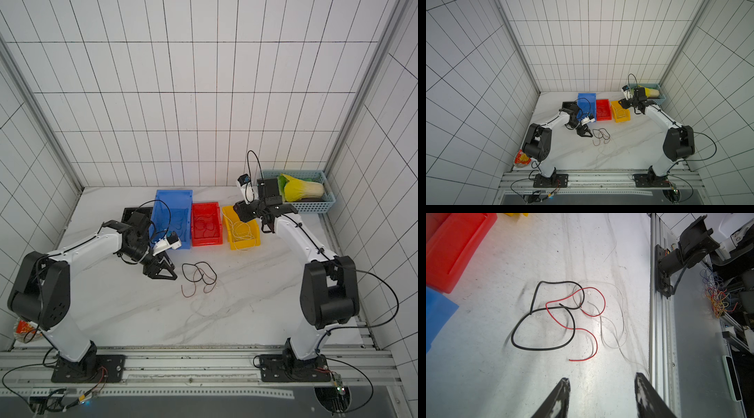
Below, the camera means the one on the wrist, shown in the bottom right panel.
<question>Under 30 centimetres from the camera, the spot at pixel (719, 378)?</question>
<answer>nope</answer>
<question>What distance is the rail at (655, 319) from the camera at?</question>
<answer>33.1 centimetres</answer>
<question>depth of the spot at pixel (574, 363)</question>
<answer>18.8 centimetres</answer>
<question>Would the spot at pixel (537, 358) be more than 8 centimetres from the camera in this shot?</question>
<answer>yep</answer>
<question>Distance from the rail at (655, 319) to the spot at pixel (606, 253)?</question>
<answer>21.5 centimetres</answer>
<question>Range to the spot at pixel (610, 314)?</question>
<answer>24.9 centimetres</answer>
